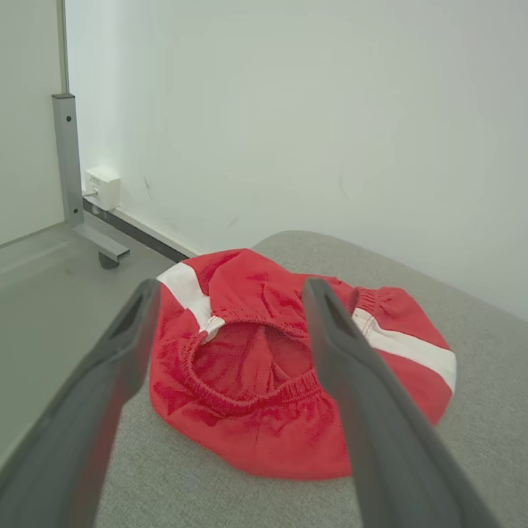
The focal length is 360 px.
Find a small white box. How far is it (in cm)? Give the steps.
Pixel: (101, 182)
Edge pixels: (102, 167), (102, 208)
Size in pixels = 208 − 167 = 41 px
Physical size ≈ 11.2 cm
Distance from the camera = focal length × physical size / size in pixels = 360 × 11.2 / 41 = 98.3 cm
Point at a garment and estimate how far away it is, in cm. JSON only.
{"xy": [238, 394], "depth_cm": 26.5}
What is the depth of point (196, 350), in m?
0.270
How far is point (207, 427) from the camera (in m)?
0.241
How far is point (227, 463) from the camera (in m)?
0.237
